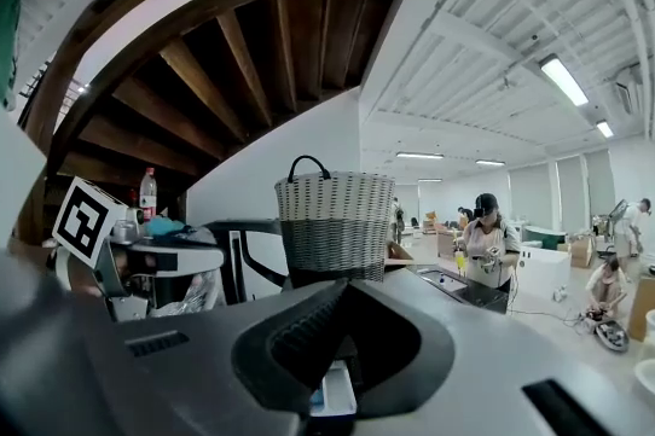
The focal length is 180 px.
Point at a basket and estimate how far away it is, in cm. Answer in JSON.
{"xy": [335, 218], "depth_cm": 50.6}
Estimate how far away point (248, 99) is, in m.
1.138
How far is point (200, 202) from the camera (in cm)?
147.5
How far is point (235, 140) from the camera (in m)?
1.487
